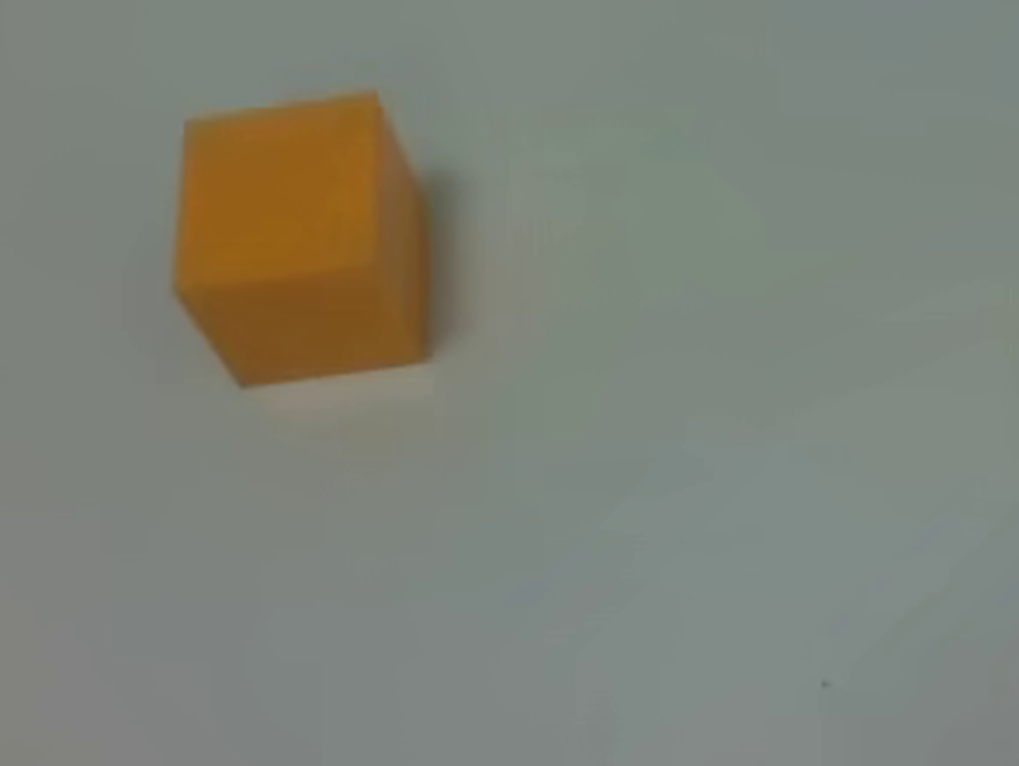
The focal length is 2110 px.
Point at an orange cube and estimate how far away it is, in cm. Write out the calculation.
Location: (306, 233)
Endpoints: (281, 104), (320, 375)
Span in the image = √((320 − 281)² + (375 − 104)²) = 274 px
Real span ≈ 4.8 cm
Depth = focal length × real span ÷ span in the image = 2110 × 4.8 ÷ 274 = 37.0 cm
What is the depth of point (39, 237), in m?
0.401
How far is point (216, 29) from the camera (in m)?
0.426
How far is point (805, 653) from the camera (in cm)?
32.6
